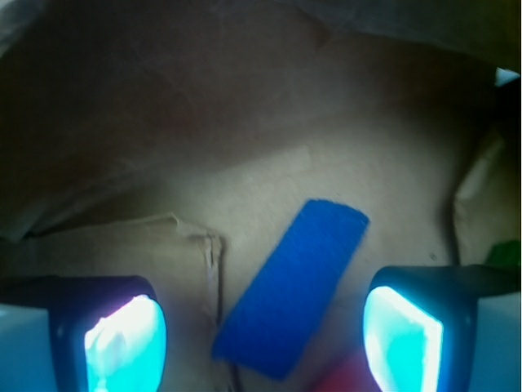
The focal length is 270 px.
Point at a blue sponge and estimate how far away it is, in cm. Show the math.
Pixel: (263, 336)
Edges: (245, 366), (345, 206)
Size in pixels = sqrt((345 - 245)^2 + (366 - 206)^2) = 189 px
Actual size: about 6.8 cm
Depth = focal length * actual size / size in pixels = 270 * 6.8 / 189 = 9.7 cm
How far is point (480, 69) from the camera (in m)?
0.106
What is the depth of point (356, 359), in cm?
10.0
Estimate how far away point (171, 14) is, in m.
0.074
